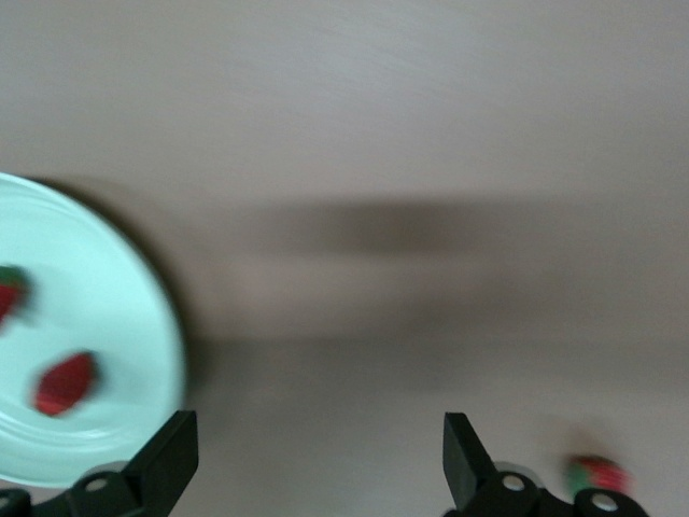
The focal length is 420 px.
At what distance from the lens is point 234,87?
211mm

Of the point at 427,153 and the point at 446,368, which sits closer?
the point at 427,153

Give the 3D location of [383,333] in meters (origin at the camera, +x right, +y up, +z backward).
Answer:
(0.021, -0.041, -0.243)

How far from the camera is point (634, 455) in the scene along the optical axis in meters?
0.251

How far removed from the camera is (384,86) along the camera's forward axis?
20.4cm

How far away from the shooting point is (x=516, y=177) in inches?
8.30

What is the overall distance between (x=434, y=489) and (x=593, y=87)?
0.823ft

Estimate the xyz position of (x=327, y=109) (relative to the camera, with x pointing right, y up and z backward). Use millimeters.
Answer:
(-10, 77, -210)

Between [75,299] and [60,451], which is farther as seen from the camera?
[60,451]

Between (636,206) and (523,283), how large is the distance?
0.219 feet

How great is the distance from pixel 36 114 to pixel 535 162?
0.870 ft

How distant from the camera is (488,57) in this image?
196 millimetres

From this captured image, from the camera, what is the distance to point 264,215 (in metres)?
0.229

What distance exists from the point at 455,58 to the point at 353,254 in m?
0.110

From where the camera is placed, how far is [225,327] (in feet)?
0.823

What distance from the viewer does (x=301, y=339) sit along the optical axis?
249 mm

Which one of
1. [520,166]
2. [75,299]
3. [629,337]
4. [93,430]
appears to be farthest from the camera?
[93,430]
